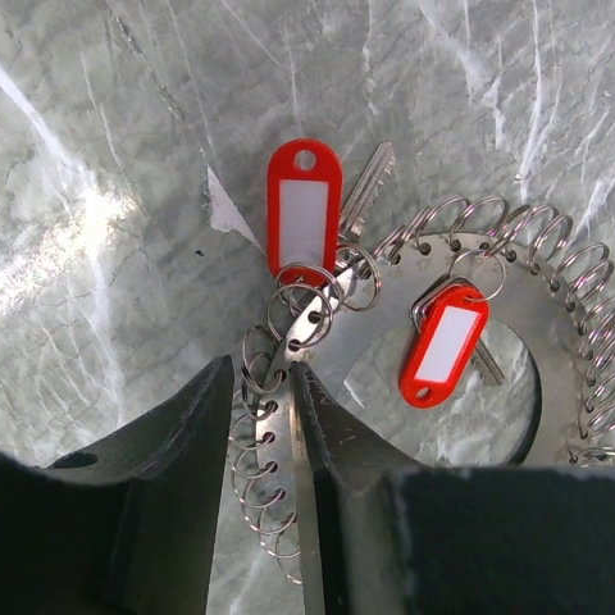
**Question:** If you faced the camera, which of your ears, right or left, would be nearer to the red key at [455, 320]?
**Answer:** left

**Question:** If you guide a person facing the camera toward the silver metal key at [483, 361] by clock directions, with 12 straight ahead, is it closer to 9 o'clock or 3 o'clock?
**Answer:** 9 o'clock

